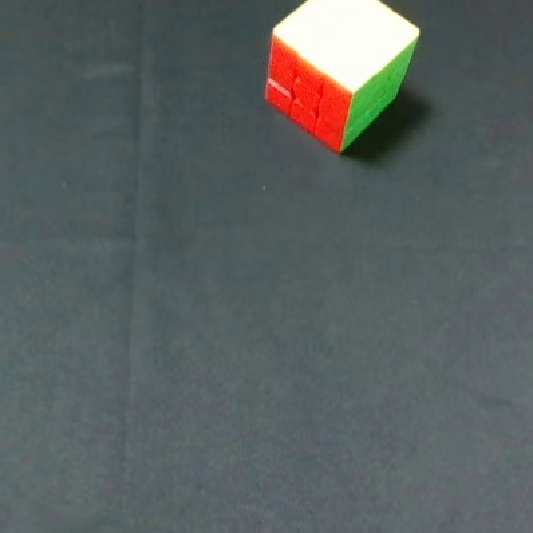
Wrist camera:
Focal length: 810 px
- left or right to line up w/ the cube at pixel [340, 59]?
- Right.
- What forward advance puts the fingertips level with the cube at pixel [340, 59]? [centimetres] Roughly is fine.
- 24 centimeters.
